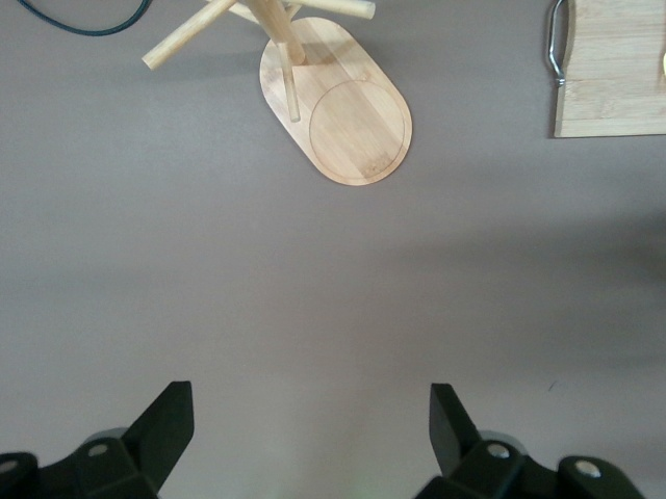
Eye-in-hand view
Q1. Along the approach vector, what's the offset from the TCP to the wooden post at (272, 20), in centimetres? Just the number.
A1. 18.0

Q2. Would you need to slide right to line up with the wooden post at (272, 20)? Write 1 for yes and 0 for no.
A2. 0

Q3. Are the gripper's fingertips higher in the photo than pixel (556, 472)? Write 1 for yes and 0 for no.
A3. 1

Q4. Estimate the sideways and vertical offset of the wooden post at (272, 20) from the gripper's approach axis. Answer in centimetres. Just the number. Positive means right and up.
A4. (-4.2, 23.6)

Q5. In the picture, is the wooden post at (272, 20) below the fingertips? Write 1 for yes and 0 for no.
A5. 0

